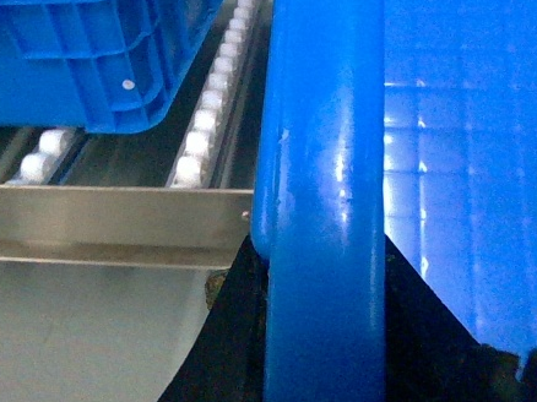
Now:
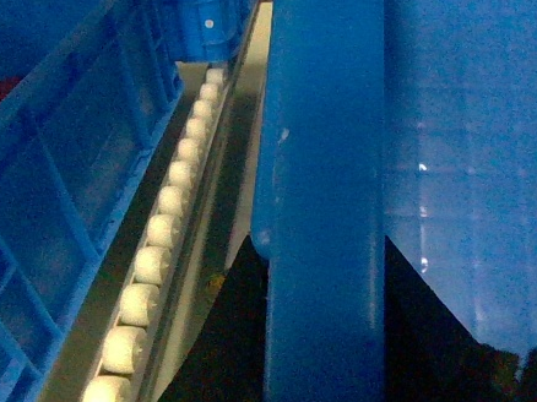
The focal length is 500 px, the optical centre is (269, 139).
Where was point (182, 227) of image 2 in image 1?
[242, 52]
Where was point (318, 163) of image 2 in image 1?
moved
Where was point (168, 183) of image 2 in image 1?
[228, 31]
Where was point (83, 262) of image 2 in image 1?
[183, 56]
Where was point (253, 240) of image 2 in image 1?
on the gripper
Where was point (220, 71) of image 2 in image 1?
out of view
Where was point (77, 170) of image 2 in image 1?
out of view
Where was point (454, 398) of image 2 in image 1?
on the gripper
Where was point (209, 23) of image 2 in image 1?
out of view
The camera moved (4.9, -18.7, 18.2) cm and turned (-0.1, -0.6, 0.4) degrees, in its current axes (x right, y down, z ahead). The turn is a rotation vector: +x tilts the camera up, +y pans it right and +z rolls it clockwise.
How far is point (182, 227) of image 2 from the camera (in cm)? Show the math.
In image 1: (242, 52)
Lens distortion: small
Corrected for the turn = (242, 52) rotated by (0.1, 0.6, -0.4) degrees = (247, 51)
Parallax in y = 51 - 227 = -176 px
Pixels from centre = 51 - 139 = -88 px
Depth = (focal length × move down - pixels from centre × move ahead) / parallax = (500 × (-18.7) - (-88) × 18.2) / (-176) = (-9350 - (-1601.6)) / (-176) = -7748.4 / (-176) = 44.0 cm
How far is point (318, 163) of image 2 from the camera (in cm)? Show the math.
In image 1: it moved, so can't triangulate
Depth ≈ 7.4 cm
